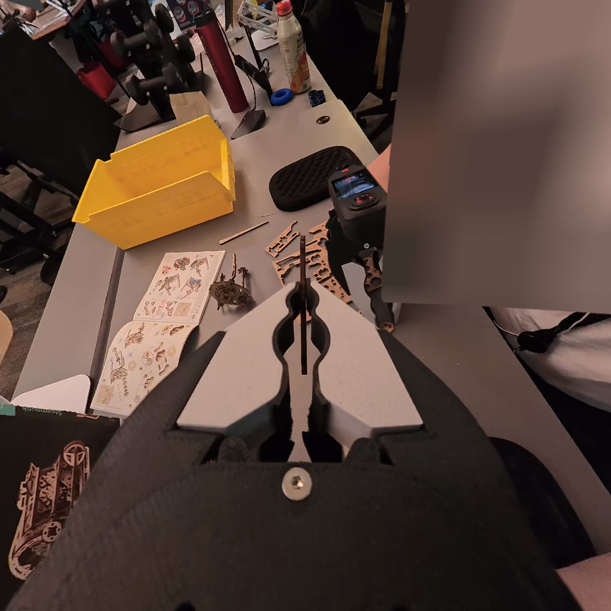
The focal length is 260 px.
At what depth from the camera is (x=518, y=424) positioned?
26.2 centimetres

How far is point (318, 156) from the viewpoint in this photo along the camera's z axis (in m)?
0.525

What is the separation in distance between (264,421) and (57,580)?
1.68 inches

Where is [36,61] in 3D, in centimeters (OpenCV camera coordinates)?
(-87.8, -79.6, 83.6)

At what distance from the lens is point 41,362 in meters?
0.468

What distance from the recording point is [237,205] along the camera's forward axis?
54.5 centimetres

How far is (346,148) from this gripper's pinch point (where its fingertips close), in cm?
48.0

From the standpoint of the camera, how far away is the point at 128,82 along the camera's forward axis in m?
0.841

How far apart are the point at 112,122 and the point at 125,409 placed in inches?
45.94

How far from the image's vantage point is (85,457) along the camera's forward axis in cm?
30.8

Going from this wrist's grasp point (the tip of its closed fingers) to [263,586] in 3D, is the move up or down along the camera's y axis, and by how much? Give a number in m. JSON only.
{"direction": "down", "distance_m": 0.057}

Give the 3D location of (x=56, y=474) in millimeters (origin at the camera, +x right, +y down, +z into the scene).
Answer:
(-266, 181, 274)

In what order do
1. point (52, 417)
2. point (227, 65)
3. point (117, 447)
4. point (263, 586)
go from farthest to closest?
point (227, 65), point (52, 417), point (117, 447), point (263, 586)

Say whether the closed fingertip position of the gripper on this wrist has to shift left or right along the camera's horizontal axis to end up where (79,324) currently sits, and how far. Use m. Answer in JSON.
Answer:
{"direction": "left", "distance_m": 0.433}

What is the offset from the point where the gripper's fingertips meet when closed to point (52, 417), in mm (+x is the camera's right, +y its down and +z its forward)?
(-284, 141, 136)

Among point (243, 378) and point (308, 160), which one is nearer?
point (243, 378)

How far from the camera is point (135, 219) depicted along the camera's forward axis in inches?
19.74

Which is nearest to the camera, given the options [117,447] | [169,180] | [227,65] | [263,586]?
[263,586]

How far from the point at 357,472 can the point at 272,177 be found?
57.6 centimetres

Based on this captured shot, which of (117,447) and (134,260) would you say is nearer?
(117,447)

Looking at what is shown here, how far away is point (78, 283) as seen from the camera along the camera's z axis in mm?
554

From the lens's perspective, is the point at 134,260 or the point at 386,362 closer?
the point at 386,362

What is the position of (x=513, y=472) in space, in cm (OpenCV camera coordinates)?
(18.9, 15.2, 23.4)

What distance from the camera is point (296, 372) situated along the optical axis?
345 millimetres

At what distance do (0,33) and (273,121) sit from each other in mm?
953

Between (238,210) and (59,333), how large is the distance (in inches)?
16.54

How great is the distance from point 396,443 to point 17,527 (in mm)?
370
